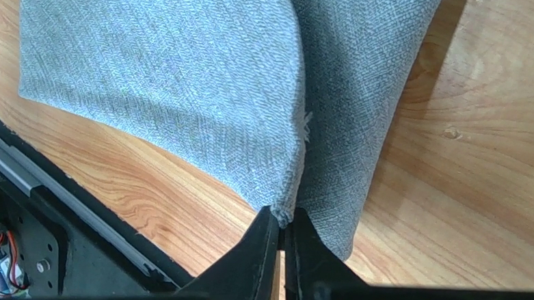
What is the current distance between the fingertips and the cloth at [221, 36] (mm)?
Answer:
approx 82 mm
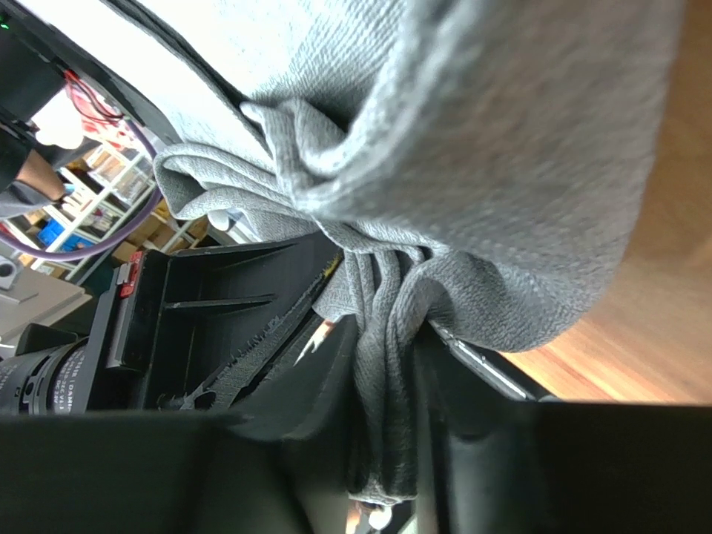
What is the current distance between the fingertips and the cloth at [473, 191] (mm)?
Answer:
approx 77 mm
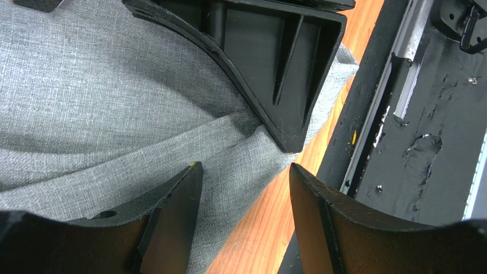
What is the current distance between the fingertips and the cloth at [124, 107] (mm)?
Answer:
approx 85 mm
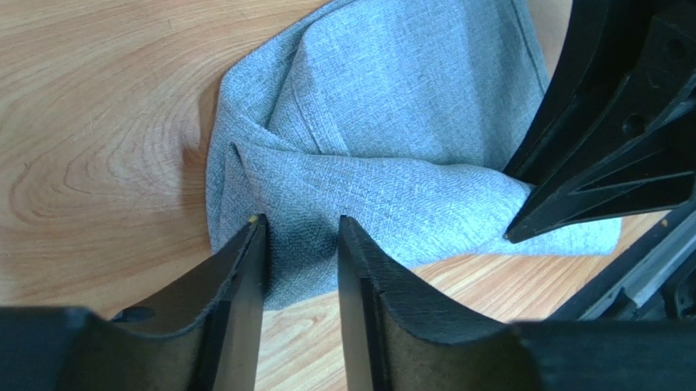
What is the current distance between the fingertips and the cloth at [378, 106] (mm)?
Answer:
approx 91 mm
